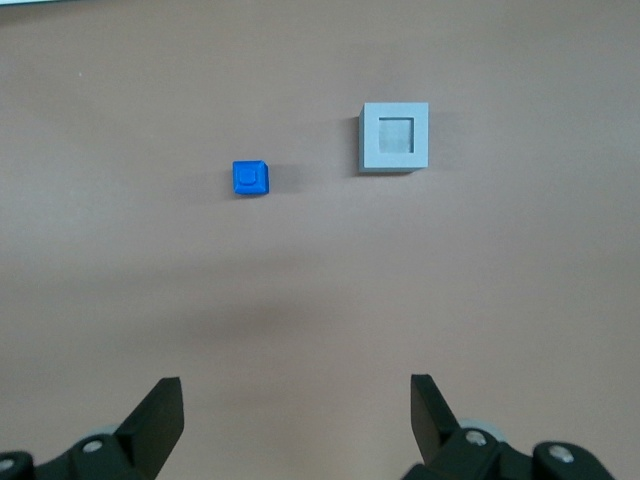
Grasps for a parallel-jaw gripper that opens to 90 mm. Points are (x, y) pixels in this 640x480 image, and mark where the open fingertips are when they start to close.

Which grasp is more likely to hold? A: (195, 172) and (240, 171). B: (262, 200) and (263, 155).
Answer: B

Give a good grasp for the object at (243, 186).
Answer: [[229, 178], [274, 177]]

